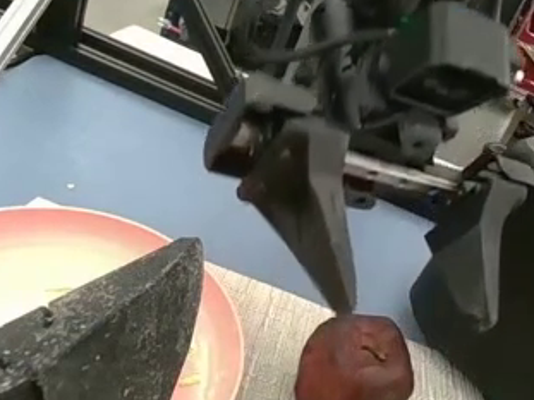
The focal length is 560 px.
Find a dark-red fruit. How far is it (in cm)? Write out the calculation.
Position in the image: (356, 371)
Edges: (294, 395), (405, 347)
Size in pixels = √((405 − 294)² + (395 − 347)²) = 121 px
True size ≈ 6.9 cm
Distance = focal length × true size / size in pixels = 560 × 6.9 / 121 = 31.9 cm
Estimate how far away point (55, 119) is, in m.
0.486
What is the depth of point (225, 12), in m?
2.660
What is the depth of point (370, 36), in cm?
30.0
